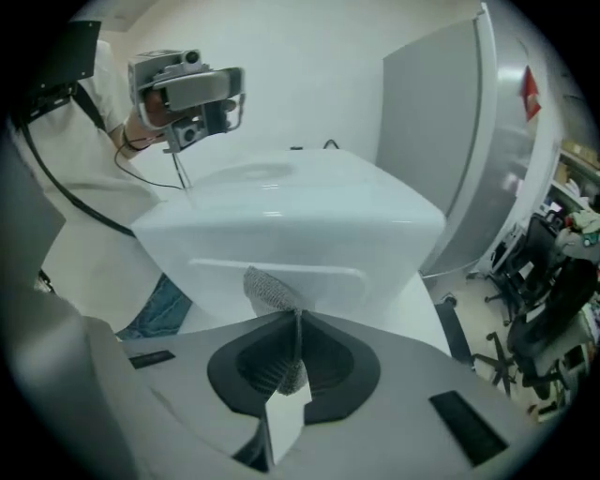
Relative to the camera, the spot at pixel x=381, y=120 sits at a depth of 25.0 in.
In this photo, of the spot at pixel x=410, y=157 and the spot at pixel x=197, y=130, the one closer to the camera is the spot at pixel x=197, y=130.
Comparing the spot at pixel x=410, y=173 and the spot at pixel x=201, y=132, the more distant object is the spot at pixel x=410, y=173.
The scene depth at the spot at pixel x=333, y=137 is 29.8 in.
Looking through the camera, the spot at pixel x=282, y=128 is about 30.3 in away.
From the spot at pixel x=282, y=128 to the spot at pixel x=197, y=130 it is 32.8 in.
